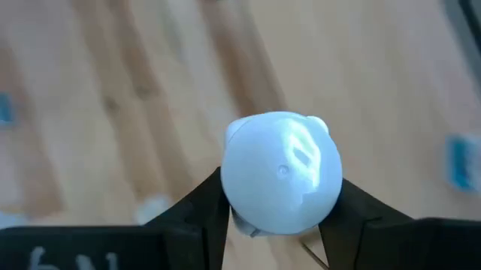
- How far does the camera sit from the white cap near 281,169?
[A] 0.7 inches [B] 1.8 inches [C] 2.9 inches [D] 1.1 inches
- C
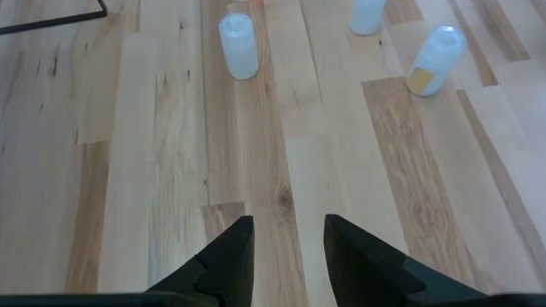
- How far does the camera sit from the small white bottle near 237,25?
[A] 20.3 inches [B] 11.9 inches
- B
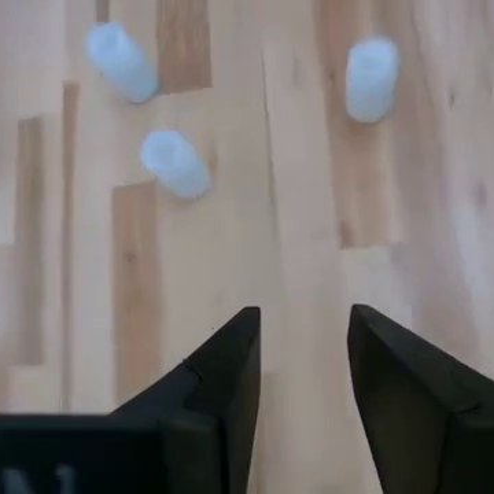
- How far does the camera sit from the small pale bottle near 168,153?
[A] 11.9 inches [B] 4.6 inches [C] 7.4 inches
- A
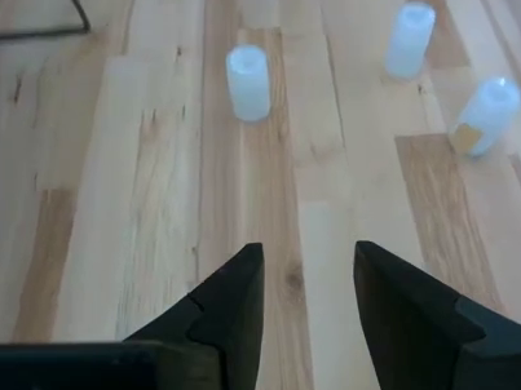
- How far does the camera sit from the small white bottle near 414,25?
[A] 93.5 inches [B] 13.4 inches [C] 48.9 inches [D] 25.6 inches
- B
